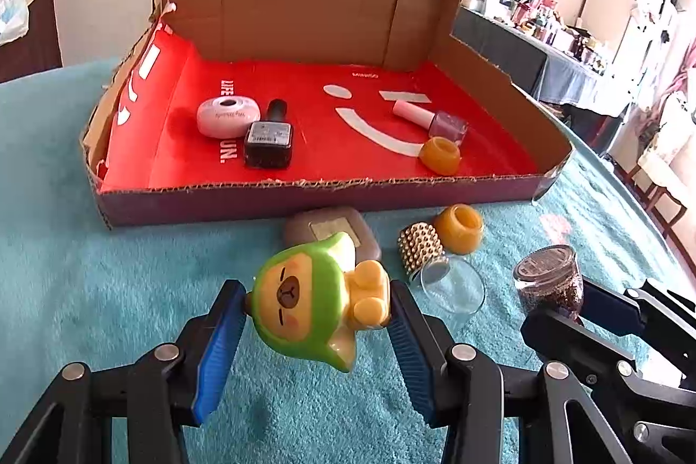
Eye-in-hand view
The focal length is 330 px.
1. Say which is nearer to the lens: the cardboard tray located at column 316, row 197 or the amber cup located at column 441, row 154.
the cardboard tray
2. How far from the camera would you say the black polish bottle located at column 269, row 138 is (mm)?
232 mm
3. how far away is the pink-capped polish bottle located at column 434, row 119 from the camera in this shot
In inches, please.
11.9 in
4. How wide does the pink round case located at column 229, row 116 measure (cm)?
5.1 cm
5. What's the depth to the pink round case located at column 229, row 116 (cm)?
24.2 cm
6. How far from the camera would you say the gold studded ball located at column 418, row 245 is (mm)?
186 mm
